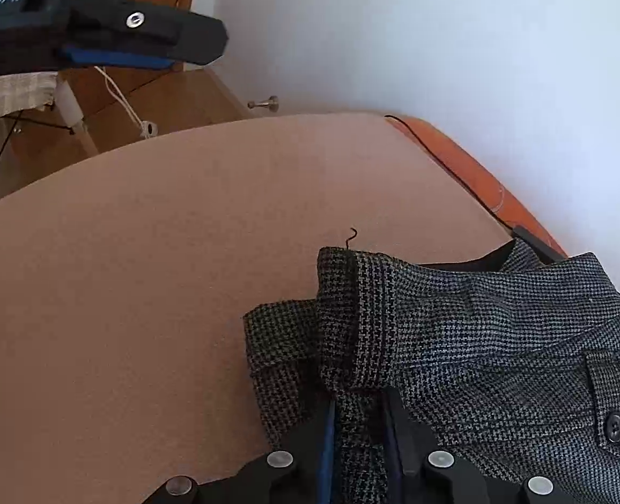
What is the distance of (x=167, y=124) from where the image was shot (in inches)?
36.84

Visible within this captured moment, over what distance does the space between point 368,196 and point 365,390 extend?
0.624 ft

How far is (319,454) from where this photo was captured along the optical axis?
74 millimetres

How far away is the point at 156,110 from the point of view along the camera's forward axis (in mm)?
982

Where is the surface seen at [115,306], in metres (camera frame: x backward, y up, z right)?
(-0.164, -0.026, -0.113)

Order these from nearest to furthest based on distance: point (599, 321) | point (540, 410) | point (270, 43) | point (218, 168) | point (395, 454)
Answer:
1. point (395, 454)
2. point (540, 410)
3. point (599, 321)
4. point (218, 168)
5. point (270, 43)

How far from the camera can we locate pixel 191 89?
3.614 ft

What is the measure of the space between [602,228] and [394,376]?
13.45 inches

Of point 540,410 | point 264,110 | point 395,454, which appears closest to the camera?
point 395,454

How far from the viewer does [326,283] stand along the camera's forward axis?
0.136 metres

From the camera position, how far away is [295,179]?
0.878 feet

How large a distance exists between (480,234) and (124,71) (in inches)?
51.48

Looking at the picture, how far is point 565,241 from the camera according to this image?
0.312m

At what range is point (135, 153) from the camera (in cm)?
26.2

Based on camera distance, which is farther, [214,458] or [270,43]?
[270,43]

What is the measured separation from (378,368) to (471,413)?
48 mm

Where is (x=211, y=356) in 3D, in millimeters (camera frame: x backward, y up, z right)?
(-158, -51, -52)

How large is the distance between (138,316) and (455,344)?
0.162 metres

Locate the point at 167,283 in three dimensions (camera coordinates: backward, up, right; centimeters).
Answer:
(-18.1, -1.5, -8.4)

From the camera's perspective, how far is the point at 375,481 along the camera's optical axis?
9.2 centimetres

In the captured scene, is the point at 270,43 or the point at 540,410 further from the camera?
the point at 270,43

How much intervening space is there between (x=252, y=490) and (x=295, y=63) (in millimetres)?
822
